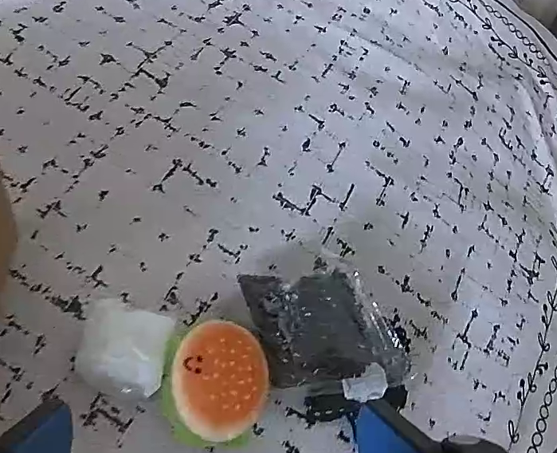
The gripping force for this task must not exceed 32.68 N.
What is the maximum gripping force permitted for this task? 32.68 N
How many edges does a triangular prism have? A triangular prism has nine edges.
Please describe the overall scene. Several small objects rest on a pale fabric covered with a dark, broken-line pattern. They include a burger-shaped item, a whitish item beside it and a dark item that appears to be in clear, shiny wrapping. Blue gripper tips are visible at the lower edge of the view.
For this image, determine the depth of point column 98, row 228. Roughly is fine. 0.30 metres
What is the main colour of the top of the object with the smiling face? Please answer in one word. Orange
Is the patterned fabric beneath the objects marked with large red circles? No, it has small dark marks.
